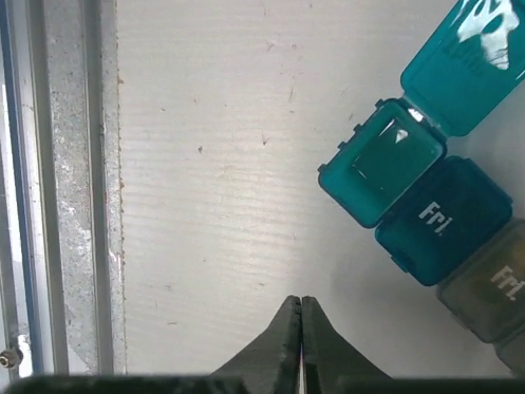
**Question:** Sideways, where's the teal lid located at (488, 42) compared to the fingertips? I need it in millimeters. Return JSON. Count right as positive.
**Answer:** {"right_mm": 53}

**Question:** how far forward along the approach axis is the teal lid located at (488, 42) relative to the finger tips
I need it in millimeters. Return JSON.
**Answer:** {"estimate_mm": 38}

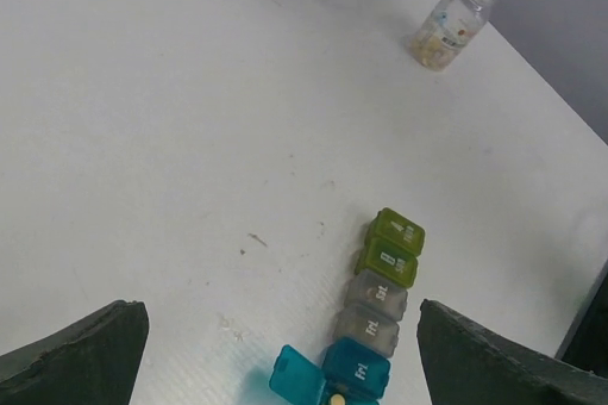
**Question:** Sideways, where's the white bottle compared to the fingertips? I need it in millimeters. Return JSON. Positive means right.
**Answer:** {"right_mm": 173}

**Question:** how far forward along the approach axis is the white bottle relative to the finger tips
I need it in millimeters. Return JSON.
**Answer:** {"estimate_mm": 391}

